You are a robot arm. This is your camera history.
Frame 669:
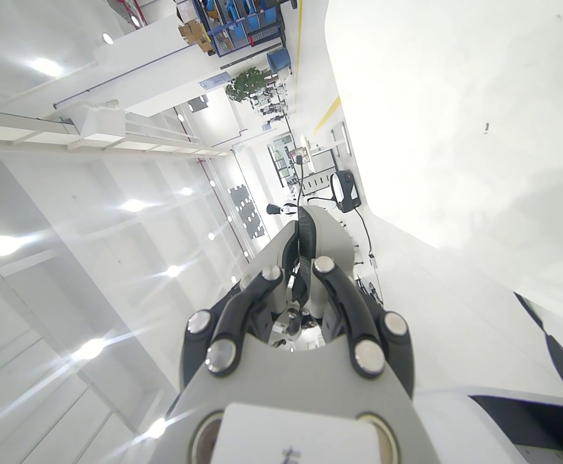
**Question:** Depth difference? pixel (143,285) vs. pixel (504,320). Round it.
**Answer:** About 11 feet

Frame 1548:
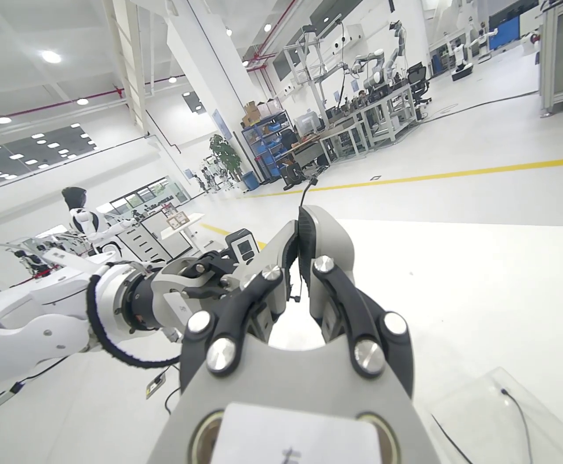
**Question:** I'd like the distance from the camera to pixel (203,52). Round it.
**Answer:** About 14 feet

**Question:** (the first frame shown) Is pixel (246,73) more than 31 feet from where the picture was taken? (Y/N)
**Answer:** N

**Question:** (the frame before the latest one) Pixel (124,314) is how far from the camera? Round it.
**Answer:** About 13 feet

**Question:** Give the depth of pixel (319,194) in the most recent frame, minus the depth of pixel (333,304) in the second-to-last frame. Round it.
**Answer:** 10 feet

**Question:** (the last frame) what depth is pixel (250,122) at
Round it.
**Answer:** About 15 feet

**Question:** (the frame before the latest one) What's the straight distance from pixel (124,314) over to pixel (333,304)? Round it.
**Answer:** About 18 feet

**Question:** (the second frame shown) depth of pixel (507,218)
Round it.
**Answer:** About 4 feet

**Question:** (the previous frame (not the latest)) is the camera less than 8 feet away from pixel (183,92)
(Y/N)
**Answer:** N

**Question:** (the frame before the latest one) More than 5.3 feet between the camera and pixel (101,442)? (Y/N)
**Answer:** Y

